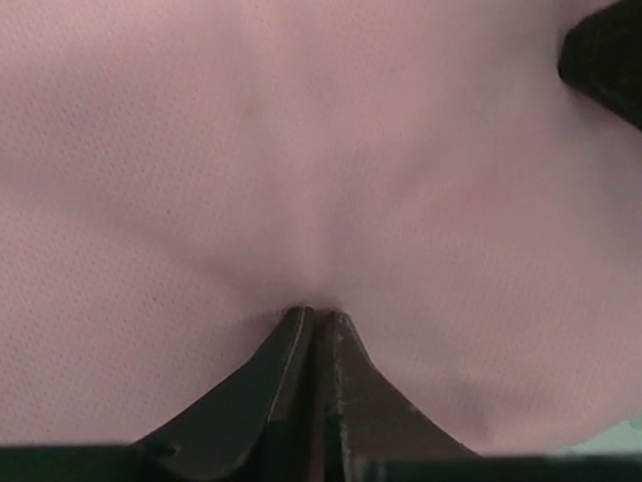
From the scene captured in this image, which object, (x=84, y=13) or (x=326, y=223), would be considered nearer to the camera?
(x=84, y=13)

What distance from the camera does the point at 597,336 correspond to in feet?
0.55

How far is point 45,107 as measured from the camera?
0.12m

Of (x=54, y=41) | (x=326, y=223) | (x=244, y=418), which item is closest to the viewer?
(x=244, y=418)

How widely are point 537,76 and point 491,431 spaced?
90mm

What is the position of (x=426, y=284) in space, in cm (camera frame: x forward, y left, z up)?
(15.0, -2.5, -1.0)

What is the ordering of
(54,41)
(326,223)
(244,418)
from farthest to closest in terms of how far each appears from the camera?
(326,223) > (54,41) > (244,418)

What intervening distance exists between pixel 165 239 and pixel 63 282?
0.84 inches

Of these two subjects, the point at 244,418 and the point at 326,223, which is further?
the point at 326,223

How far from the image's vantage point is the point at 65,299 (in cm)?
12.9

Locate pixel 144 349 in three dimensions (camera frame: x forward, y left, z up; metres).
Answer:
(0.136, 0.037, -0.023)

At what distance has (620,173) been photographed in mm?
156

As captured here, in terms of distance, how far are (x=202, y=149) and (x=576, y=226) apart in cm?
9.6

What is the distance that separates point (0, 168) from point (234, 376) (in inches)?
2.40

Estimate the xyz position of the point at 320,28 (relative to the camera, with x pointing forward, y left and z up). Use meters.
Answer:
(0.130, 0.000, 0.044)

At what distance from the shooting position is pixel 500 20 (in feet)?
0.46

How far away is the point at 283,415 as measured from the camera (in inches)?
3.41

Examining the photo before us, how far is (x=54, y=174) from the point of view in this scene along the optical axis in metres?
0.12

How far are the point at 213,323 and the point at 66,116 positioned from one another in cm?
5.2

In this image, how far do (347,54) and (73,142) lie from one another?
5.8 centimetres

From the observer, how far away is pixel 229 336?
14.1cm

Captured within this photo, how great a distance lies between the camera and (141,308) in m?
0.13

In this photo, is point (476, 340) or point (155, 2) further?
point (476, 340)
